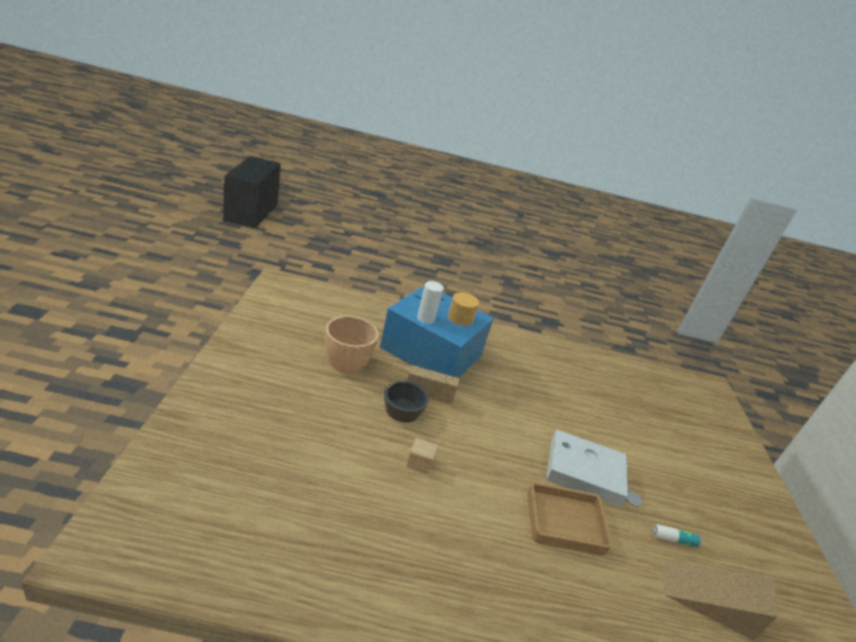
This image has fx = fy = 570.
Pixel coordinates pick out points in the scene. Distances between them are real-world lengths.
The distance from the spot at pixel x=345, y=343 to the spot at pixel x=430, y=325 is 12.3 cm.
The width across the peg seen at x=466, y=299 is 3.7 cm.
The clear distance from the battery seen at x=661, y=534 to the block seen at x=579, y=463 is 3.9 cm.
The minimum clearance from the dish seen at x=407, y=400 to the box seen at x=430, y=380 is 0.7 cm.
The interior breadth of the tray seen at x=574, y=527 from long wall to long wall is 6.5 cm.
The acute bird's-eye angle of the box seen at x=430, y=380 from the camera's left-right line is 10°.
